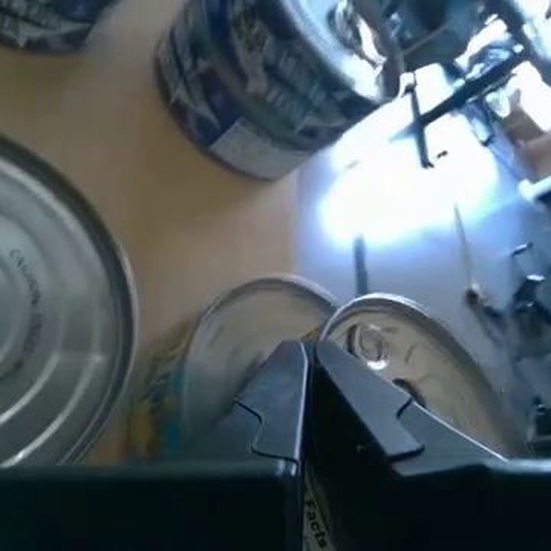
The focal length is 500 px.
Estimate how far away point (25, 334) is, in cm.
13.3
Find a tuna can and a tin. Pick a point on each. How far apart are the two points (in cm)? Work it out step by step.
Tuna can: at (273, 311), depth ≈ 15.2 cm
Tin: at (20, 23), depth ≈ 15.5 cm
Offset in the image plane ≈ 12.0 cm
Depth offset = 15.5 − 15.2 = 0.3 cm
Total distance = √(offset in the image plane² + depth offset²) = √(12.0² + 0.3²) = 12.0 cm
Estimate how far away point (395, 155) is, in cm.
273.0
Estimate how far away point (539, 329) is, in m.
3.107
